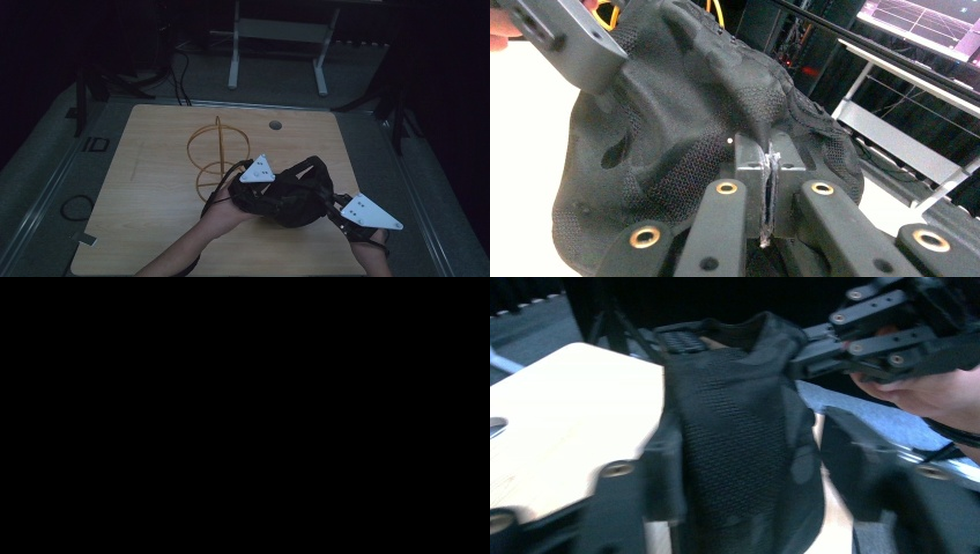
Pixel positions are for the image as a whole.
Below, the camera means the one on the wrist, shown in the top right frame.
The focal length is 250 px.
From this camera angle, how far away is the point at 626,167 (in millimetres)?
121

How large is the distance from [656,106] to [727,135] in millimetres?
37

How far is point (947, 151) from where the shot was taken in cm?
159.3

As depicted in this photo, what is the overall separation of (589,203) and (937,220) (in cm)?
209.3

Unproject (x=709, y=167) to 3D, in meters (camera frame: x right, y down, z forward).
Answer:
(-0.011, 0.013, 0.112)

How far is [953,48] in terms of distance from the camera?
126.8 centimetres

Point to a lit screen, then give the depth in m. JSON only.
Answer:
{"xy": [929, 22], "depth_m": 1.292}

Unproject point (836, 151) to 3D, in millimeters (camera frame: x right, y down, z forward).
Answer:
(52, 7, 128)

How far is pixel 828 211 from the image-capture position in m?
0.06

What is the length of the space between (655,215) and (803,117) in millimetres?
87

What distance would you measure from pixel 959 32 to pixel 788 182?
1686 millimetres

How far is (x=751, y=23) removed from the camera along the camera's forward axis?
1539 millimetres

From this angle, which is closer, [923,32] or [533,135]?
[533,135]

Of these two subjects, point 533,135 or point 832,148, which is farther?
point 533,135

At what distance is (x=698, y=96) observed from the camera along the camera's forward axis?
120mm

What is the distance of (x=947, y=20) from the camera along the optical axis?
1250mm

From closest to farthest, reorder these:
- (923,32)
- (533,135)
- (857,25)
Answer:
(533,135) → (923,32) → (857,25)

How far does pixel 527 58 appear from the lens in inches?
18.30
